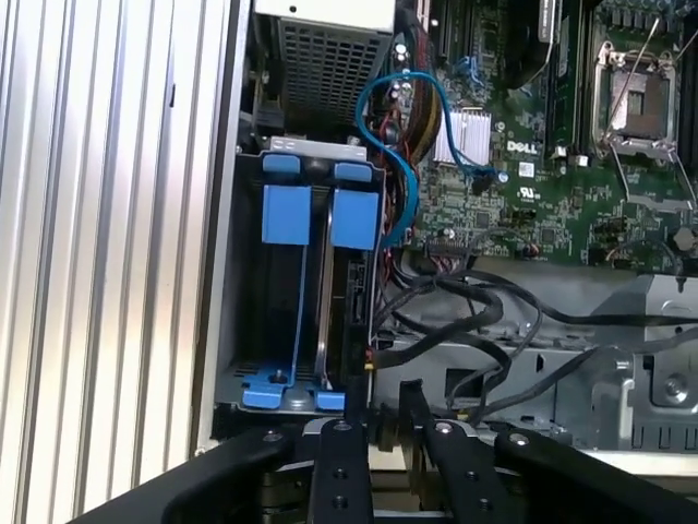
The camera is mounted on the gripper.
**Question:** From the surface at (343, 378), how far is the disk at (349, 307)? Use centimetres.
**Answer:** 3.2 cm

**Question:** At what distance from the camera does the surface at (100, 87) appear? Use centimetres.
**Answer:** 32.7 cm

**Question:** So how far away from us is the disk at (349, 307) in this picture? Use centimetres.
**Answer:** 19.9 cm

